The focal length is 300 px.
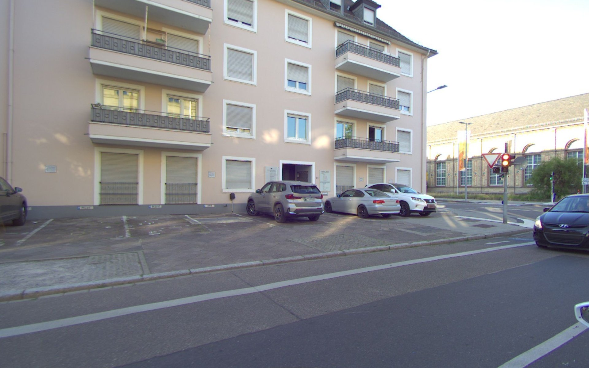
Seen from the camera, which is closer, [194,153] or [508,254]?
[508,254]

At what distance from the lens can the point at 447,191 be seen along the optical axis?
4916 cm

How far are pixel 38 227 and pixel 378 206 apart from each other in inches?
481

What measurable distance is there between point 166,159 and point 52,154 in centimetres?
402

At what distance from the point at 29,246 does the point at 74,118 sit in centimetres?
689

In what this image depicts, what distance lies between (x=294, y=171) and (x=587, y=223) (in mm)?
13771

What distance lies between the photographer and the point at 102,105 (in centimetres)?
1256

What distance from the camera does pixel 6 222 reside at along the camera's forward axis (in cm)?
976

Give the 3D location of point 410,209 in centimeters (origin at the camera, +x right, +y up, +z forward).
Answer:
(571, -112, 1512)

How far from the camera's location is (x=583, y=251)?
290 inches

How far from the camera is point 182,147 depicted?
45.5ft

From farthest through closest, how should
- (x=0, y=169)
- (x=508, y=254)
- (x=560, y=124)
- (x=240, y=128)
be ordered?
(x=560, y=124)
(x=240, y=128)
(x=0, y=169)
(x=508, y=254)

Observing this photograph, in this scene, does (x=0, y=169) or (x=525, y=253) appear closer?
(x=525, y=253)

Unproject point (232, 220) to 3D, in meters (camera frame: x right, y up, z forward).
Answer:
(-2.40, -1.25, 11.30)

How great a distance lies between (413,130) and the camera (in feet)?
72.7

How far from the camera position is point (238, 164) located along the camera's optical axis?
15317 mm

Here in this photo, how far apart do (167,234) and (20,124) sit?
7.61m

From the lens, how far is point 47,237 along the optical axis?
25.4 ft

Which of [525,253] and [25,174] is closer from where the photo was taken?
[525,253]

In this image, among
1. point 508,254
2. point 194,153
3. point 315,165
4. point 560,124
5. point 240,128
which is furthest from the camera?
point 560,124

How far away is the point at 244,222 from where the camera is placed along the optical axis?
1084 centimetres

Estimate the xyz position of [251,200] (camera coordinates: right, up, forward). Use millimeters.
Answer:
(-2077, -614, 13915)

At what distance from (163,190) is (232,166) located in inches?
133
